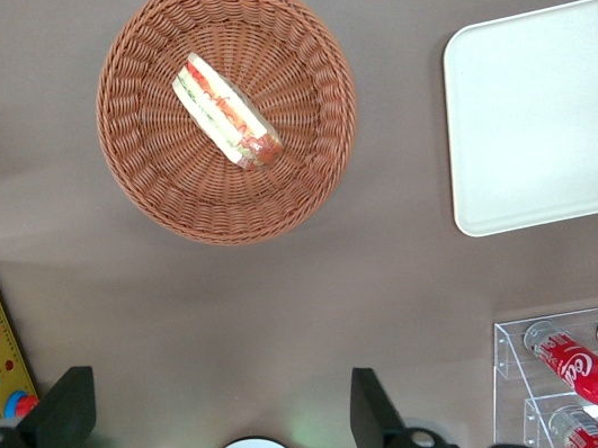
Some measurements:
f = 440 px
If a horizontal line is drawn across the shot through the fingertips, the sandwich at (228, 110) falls above it.
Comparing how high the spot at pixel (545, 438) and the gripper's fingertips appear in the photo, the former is lower.
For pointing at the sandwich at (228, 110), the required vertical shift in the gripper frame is up.
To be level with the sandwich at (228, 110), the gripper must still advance 30.6 cm.
